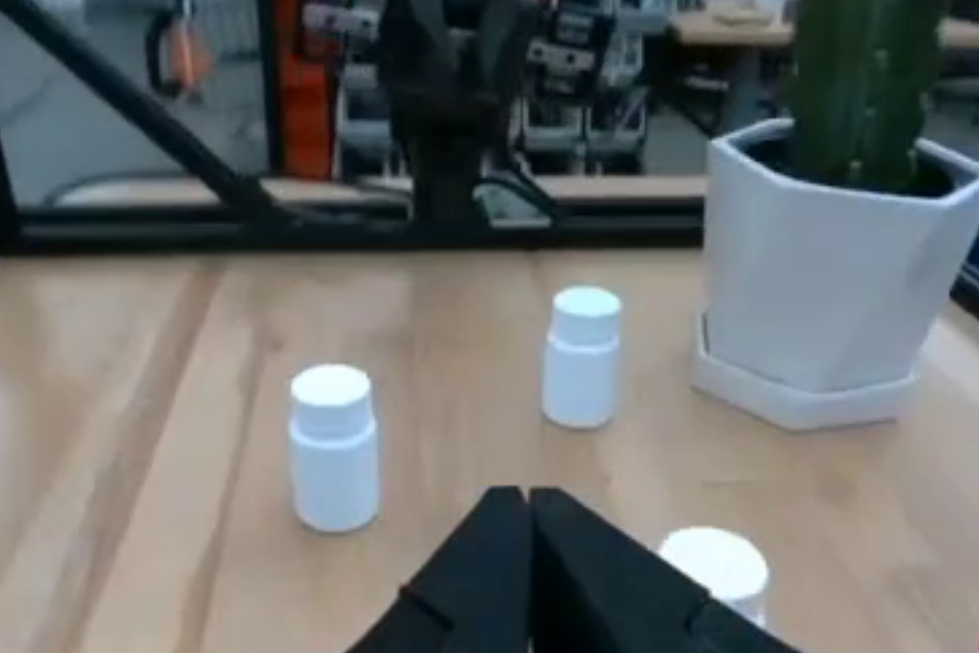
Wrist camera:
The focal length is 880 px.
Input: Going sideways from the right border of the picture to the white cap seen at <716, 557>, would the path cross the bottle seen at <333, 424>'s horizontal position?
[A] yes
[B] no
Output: B
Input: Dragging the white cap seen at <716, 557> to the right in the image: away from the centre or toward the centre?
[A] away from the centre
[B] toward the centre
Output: A
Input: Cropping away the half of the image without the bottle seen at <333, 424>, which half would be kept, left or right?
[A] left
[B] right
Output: A
